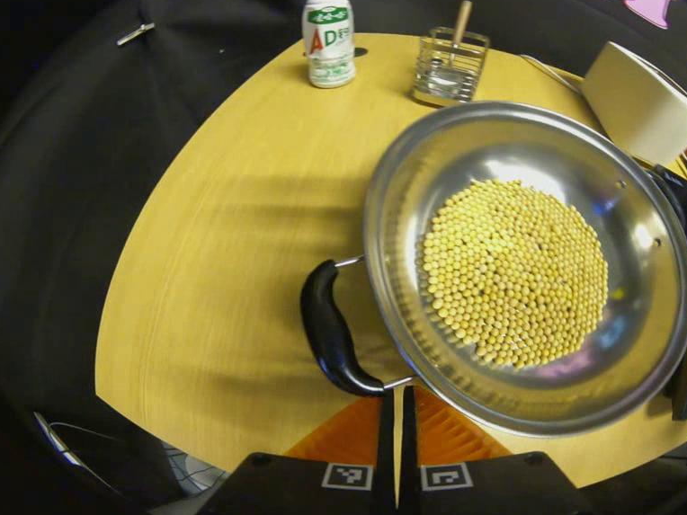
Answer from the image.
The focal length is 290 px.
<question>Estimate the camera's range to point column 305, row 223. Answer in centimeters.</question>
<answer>The depth is 24.3cm.</answer>
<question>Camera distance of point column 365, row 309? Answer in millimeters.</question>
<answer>Maybe 205mm.</answer>
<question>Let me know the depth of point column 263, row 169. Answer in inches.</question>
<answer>10.8in from the camera.</answer>
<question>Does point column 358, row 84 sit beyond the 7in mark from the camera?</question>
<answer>Yes</answer>
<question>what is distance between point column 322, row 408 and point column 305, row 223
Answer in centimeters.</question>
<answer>roughly 16.5cm</answer>
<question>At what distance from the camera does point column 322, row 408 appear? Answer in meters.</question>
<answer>Around 0.179m.</answer>
